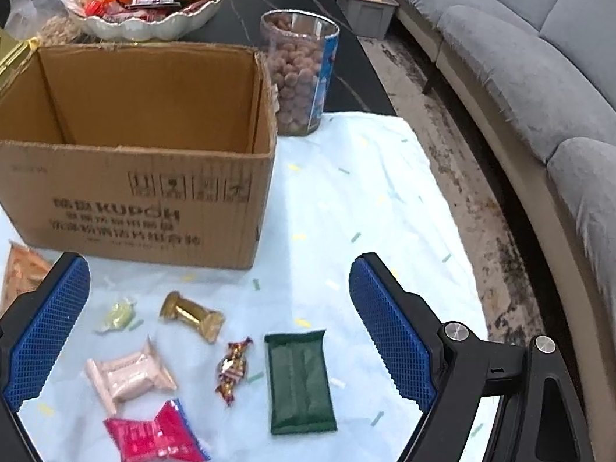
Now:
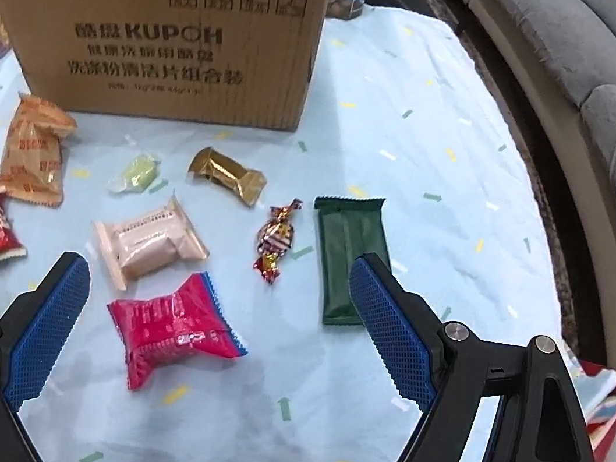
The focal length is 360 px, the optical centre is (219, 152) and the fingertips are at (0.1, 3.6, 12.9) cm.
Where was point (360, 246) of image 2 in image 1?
[301, 373]
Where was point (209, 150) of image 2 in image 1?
[176, 294]
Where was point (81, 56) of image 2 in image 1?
[61, 218]
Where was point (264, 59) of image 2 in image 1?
[217, 229]
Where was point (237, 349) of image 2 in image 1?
[203, 456]
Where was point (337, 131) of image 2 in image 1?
[288, 266]
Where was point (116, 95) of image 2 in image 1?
[94, 245]
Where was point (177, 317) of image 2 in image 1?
[156, 437]
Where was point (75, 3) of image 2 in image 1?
[51, 183]
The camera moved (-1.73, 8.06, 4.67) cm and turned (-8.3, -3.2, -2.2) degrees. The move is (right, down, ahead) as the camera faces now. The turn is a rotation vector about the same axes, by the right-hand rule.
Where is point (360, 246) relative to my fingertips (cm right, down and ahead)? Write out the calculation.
Match in image 1: (301, 373)
Lens distortion: too large to triangulate
Estimated depth ≈ 21.6 cm
Right of the camera ≈ 9.1 cm
Down from the camera ≈ 6.1 cm
From the fingertips = (right, down, depth) − fingertips = (9.1, 6.1, 21.6) − (0.1, 3.6, 12.9) = (9.0, 2.5, 8.7) cm
Between the fingers? no
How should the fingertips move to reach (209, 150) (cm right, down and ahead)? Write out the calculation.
Match in image 1: (176, 294)
Lens distortion: too large to triangulate
Estimated depth ≈ 26.5 cm
Right of the camera = (x − centre x) × depth ÷ focal length = (209 − 219) × 26.5 ÷ 360 = -0.7 cm
Down from the camera = (y − centre y) × depth ÷ focal length = (150 − 152) × 26.5 ÷ 360 = -0.1 cm
From the fingertips = (right, down, depth) − fingertips = (-0.7, -0.1, 26.5) − (0.1, 3.6, 12.9) = (-0.8, -3.7, 13.6) cm
Between the fingers? no
